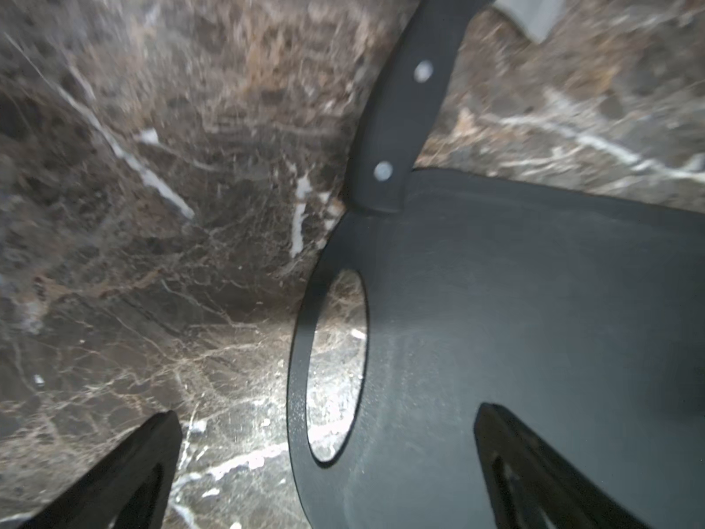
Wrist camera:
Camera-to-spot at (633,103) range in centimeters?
around 18.1 centimeters
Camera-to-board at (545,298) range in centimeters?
around 18.0 centimeters
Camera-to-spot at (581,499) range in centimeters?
around 6.6 centimeters
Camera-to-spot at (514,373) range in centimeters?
around 18.0 centimeters
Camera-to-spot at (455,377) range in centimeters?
around 17.3 centimeters
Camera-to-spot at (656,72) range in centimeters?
around 18.2 centimeters
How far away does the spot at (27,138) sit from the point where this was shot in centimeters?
around 12.6 centimeters
